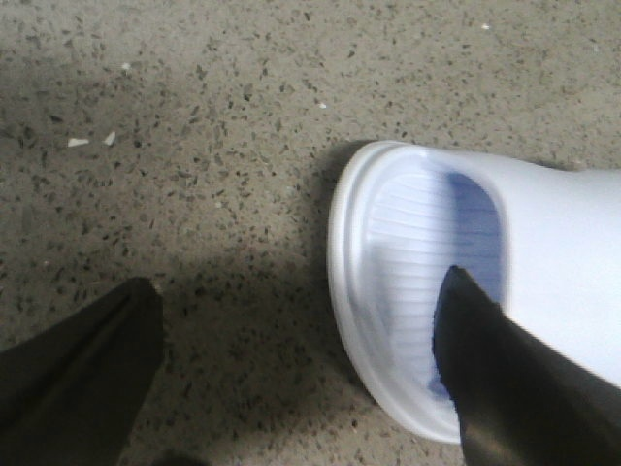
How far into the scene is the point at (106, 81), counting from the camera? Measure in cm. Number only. 14
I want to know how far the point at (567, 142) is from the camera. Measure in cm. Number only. 22
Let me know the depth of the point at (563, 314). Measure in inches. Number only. 6
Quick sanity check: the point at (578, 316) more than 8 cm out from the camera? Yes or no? yes
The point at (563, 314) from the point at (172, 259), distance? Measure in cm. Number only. 12
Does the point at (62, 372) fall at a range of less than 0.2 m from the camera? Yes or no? yes
